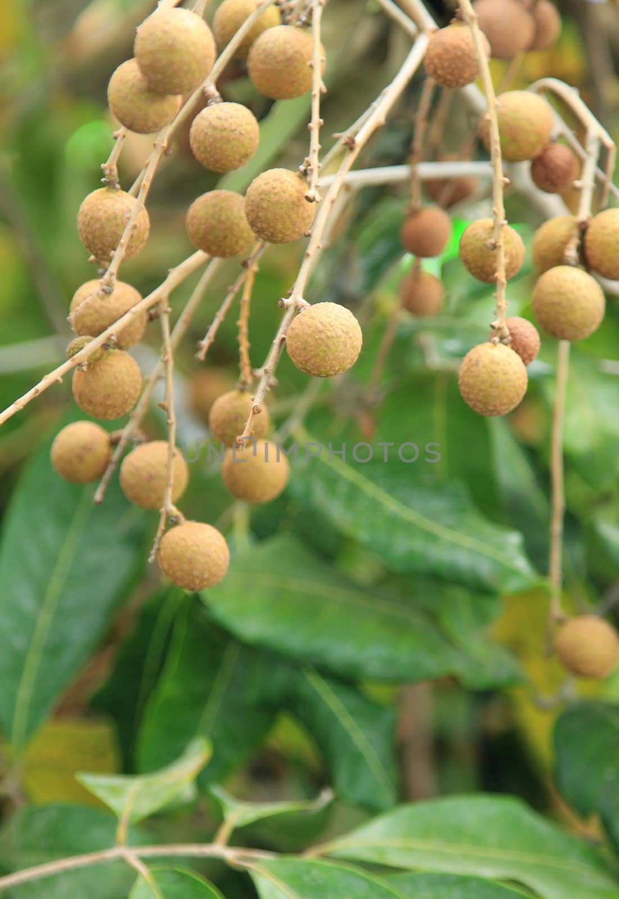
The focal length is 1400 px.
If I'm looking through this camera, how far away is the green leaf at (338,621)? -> ~23.6 inches
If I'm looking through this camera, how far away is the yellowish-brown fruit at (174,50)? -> ~15.7 inches
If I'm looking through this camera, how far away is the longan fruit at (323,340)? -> ~15.7 inches
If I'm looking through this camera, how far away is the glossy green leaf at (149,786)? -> ~20.6 inches
